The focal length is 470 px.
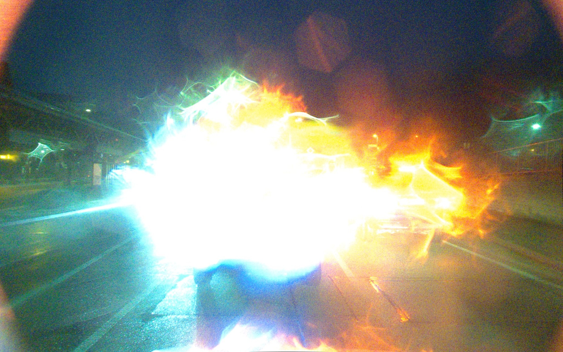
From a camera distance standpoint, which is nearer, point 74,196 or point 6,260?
point 6,260

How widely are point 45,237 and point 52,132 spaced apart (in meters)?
16.0

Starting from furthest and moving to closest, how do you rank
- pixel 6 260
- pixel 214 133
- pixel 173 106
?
pixel 214 133 → pixel 173 106 → pixel 6 260

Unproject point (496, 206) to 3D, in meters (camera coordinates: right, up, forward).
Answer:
(8.45, -1.29, 18.98)

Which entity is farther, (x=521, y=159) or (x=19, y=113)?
(x=19, y=113)

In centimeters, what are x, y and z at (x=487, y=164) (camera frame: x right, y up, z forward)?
(895, 38, 2107)

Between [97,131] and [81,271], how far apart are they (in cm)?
2781

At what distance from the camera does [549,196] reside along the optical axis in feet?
47.3

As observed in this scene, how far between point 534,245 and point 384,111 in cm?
4044

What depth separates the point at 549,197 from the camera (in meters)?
14.4

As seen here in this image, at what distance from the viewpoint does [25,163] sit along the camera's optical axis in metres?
55.9

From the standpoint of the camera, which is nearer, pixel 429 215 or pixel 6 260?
pixel 6 260

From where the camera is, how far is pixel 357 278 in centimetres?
700

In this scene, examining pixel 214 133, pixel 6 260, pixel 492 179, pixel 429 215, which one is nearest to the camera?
pixel 6 260

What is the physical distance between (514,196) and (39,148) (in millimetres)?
21273

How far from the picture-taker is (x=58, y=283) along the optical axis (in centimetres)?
664

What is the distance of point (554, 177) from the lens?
14.1m

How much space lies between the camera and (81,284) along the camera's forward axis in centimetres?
655

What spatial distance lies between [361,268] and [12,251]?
21.9 feet

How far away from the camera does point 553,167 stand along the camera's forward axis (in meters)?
14.5

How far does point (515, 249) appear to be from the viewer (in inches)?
379

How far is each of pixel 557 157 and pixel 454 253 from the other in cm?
699

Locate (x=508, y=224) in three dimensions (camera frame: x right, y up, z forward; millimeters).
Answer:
(6220, -1367, 13265)
